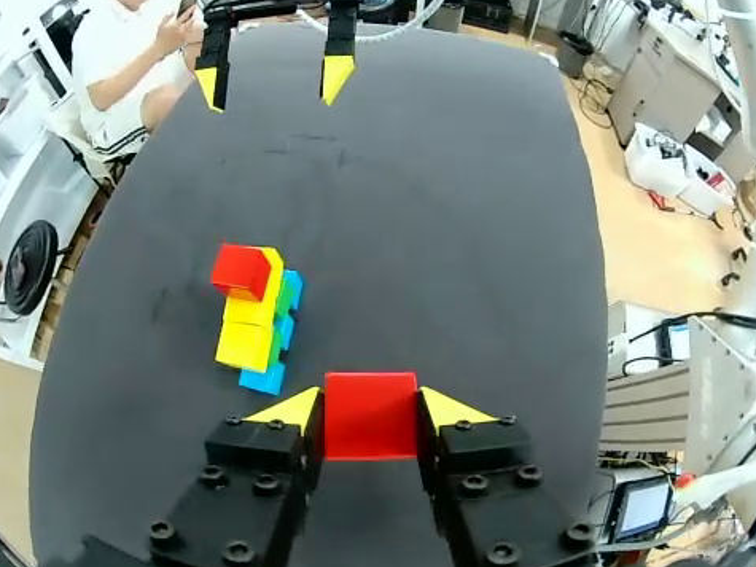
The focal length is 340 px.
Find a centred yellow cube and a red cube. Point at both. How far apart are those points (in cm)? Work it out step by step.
Centred yellow cube: pixel (245, 344), depth: about 21.8 cm
Red cube: pixel (242, 269), depth: about 21.2 cm
Offset across the image: about 5.2 cm
Depth offset = 21.8 - 21.2 = 0.6 cm
Straight-line distance = sqrt(offset across the image^2 + depth offset^2) = sqrt(5.2^2 + 0.6^2) = 5.2 cm
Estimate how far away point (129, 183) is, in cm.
40.1
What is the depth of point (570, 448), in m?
0.25
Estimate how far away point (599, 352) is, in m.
0.29
